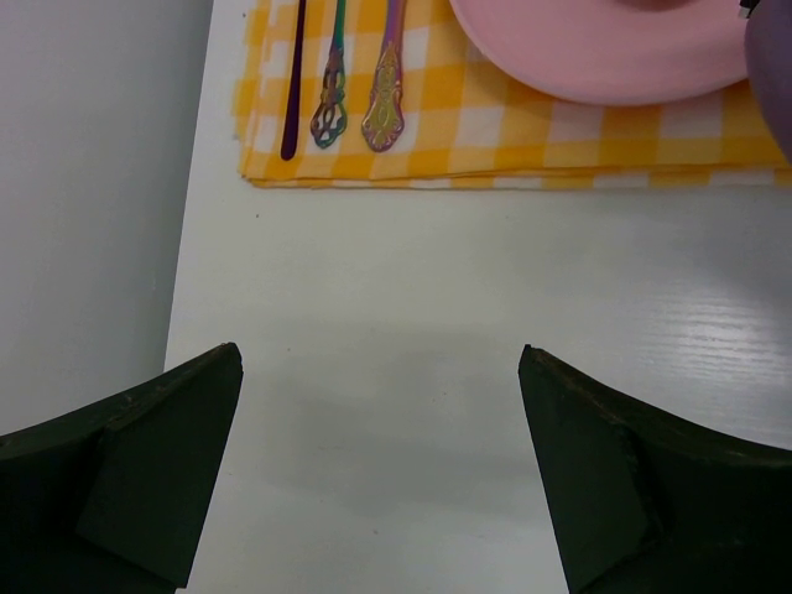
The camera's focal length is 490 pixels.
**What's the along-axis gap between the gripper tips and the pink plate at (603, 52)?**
About 16.9 cm

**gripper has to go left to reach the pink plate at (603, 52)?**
No

